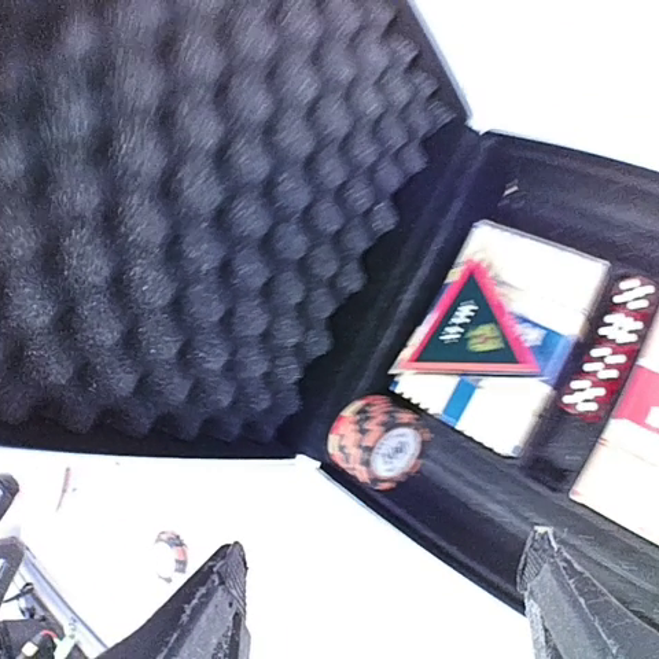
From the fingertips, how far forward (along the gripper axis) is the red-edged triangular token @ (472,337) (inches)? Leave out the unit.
4.5
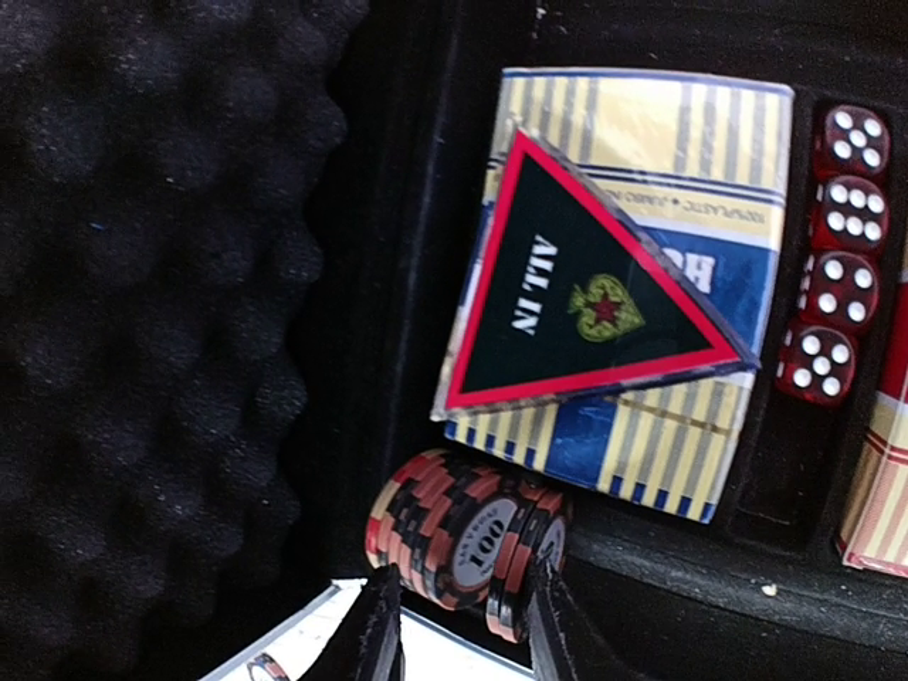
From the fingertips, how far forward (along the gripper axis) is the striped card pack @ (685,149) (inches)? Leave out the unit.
1.2
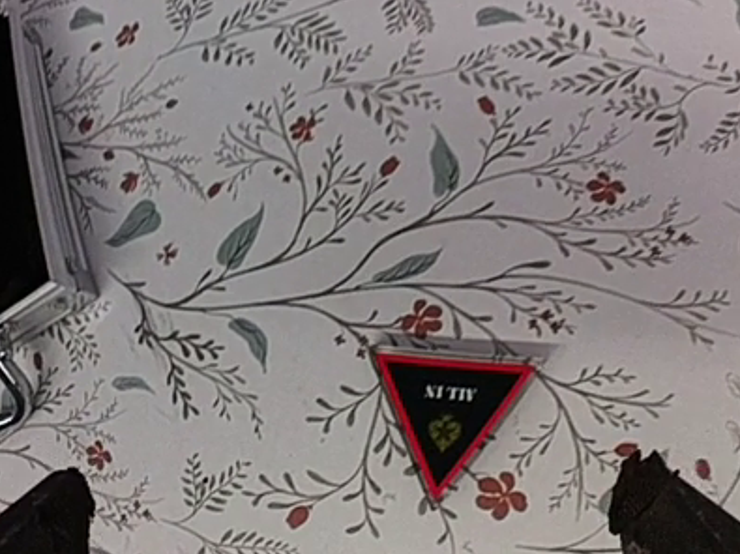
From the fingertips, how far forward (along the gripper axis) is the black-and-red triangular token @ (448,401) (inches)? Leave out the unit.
4.1
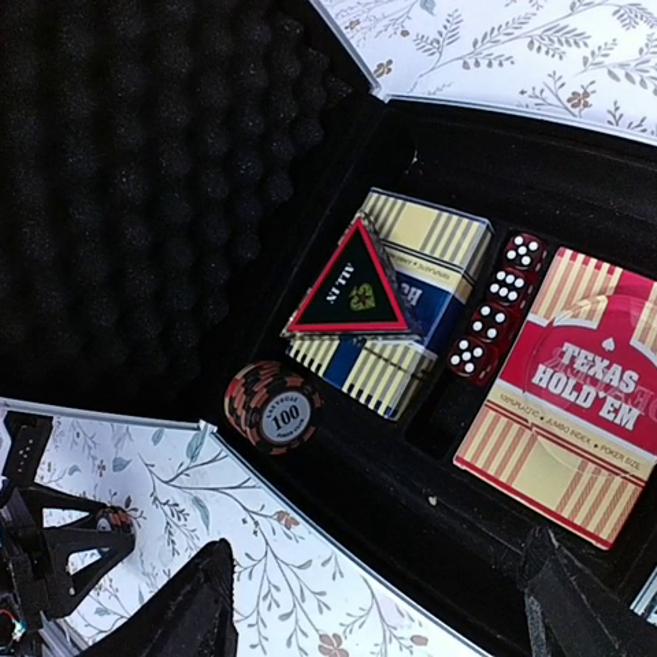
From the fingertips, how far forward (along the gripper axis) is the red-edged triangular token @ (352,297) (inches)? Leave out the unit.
4.7
